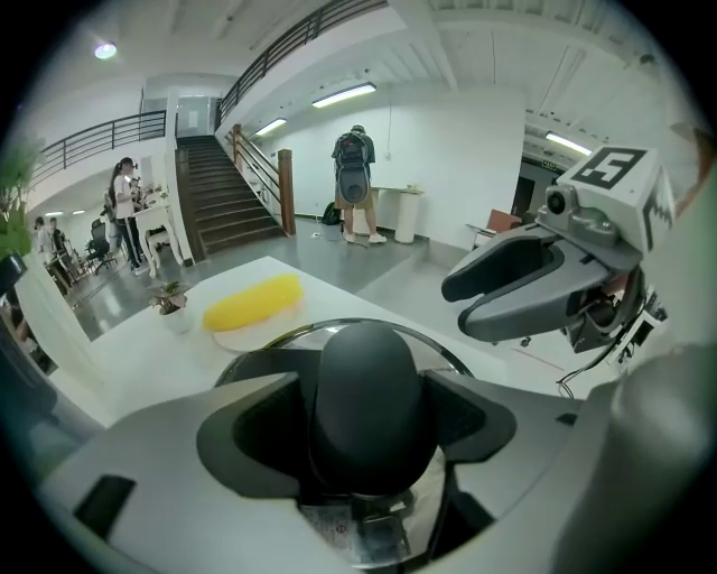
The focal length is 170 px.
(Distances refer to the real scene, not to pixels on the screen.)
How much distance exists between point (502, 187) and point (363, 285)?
2326 millimetres

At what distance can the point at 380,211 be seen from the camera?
2768 mm

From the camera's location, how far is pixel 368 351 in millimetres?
107

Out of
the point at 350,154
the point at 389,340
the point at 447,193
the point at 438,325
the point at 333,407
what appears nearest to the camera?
the point at 333,407

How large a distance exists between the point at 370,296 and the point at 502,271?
1.348 meters

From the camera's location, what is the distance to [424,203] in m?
2.367

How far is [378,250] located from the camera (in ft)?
6.776

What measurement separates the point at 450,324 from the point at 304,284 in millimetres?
1472

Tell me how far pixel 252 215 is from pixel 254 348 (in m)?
2.966

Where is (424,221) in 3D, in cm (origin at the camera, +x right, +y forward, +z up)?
(99.6, 248.1, 108.3)

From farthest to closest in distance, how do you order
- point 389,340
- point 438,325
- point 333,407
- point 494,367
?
point 438,325, point 494,367, point 389,340, point 333,407

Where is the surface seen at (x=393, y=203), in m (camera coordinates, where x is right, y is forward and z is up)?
(0.536, 2.573, 1.417)

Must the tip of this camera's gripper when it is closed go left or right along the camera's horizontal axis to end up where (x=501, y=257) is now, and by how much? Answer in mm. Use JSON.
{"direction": "right", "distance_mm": 109}

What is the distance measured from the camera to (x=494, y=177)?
5.499 feet

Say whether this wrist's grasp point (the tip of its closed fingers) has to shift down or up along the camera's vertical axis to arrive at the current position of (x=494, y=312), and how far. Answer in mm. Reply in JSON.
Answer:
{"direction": "up", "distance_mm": 40}

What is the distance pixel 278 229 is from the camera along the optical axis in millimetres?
2465

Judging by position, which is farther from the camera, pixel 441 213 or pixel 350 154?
pixel 441 213

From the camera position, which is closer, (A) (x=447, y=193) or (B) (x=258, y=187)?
(A) (x=447, y=193)

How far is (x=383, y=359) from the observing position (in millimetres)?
104

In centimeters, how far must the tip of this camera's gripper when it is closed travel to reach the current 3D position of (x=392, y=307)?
149.1

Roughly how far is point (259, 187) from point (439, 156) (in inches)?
148.01

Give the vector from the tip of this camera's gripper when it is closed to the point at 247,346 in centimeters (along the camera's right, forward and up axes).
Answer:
(-16.0, 8.5, -2.3)

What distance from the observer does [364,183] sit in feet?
6.073

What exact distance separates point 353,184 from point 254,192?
2080 mm

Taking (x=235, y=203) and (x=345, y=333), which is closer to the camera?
(x=345, y=333)

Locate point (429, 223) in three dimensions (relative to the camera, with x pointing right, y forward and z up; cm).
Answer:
(107.3, 244.5, 103.6)

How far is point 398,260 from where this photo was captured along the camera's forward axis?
72.00 inches
